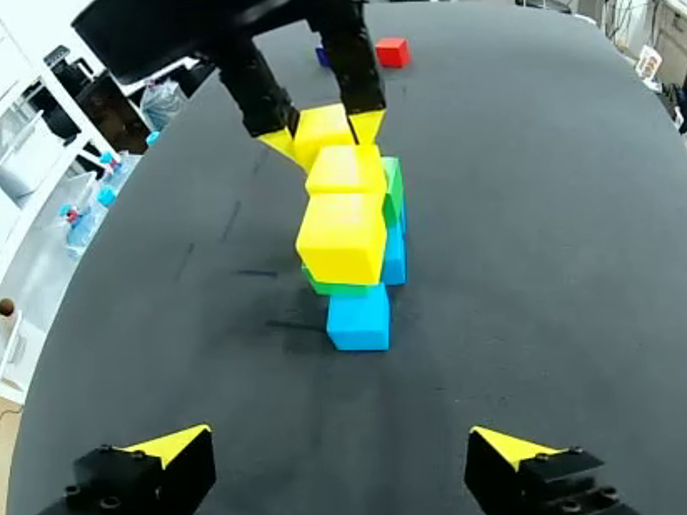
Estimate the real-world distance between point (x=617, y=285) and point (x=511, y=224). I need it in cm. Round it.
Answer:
9 cm
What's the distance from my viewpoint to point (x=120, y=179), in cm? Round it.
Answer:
114 cm
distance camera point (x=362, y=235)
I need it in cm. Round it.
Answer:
14 cm
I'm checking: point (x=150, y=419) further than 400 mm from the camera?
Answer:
no
